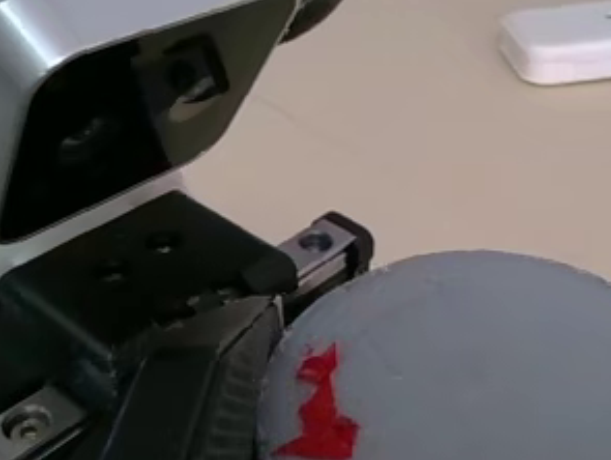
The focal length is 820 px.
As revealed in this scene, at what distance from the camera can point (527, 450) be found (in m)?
0.078

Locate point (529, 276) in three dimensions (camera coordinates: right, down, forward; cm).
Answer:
(2.7, 0.5, 9.8)

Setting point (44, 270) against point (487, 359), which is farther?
point (44, 270)

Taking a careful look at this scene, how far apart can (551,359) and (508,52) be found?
21.33 inches

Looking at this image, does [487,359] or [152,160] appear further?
[152,160]

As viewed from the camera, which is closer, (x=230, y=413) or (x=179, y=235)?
(x=230, y=413)

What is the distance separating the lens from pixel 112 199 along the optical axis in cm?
14.0

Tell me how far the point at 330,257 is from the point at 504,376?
0.243 ft

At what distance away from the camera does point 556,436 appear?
0.257 ft

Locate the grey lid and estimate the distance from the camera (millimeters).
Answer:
[483, 421], 81 millimeters

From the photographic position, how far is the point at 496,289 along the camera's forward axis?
0.317 ft

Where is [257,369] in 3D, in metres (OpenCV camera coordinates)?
(-0.005, 0.015, 0.090)

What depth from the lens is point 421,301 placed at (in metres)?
0.096

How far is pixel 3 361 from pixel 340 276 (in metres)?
0.061

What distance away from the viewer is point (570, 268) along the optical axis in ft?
0.321

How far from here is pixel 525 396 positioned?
0.271ft

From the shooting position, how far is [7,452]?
11.9cm

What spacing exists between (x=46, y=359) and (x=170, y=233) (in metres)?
0.029
